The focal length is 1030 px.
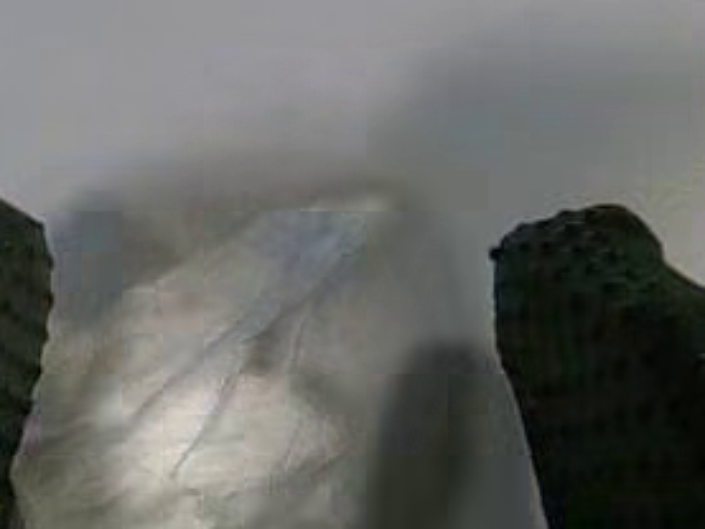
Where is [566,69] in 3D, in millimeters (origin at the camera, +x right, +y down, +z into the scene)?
(26, -25, 132)

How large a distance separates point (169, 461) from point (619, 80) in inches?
2.84

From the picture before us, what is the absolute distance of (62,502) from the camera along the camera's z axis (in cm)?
9.5

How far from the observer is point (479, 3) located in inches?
5.30

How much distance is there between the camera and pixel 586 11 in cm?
13.4

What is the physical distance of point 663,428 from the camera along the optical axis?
74mm

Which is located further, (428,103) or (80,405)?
(428,103)

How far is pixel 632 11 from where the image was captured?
0.439 ft

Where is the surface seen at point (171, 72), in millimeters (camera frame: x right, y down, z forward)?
(-24, -25, 132)

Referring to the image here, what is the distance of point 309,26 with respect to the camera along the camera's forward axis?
0.134 metres

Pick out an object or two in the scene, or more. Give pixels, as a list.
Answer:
- crumpled wrapper (204, 479)

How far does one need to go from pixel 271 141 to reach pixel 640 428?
66 mm

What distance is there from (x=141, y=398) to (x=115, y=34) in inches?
2.25

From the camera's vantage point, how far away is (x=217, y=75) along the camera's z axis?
0.132 m

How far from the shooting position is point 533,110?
0.427ft
